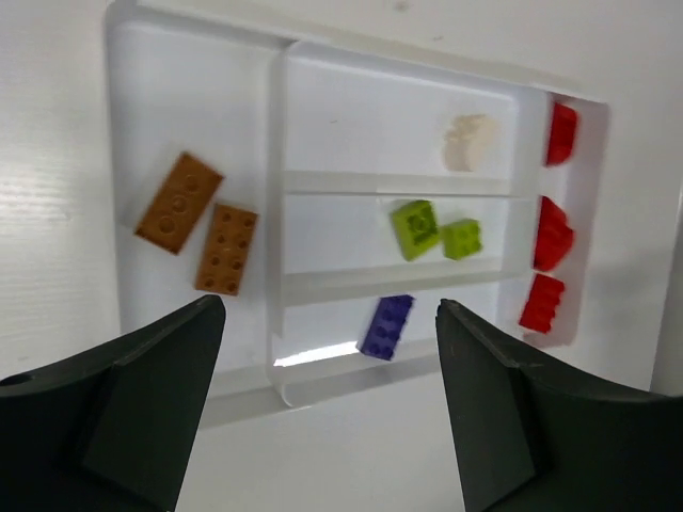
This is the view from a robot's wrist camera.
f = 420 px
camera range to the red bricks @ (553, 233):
42.3 cm
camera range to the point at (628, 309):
60.2 cm
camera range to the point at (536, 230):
41.5 cm
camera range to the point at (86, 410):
7.2 cm
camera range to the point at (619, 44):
47.9 cm
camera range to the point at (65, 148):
24.9 cm
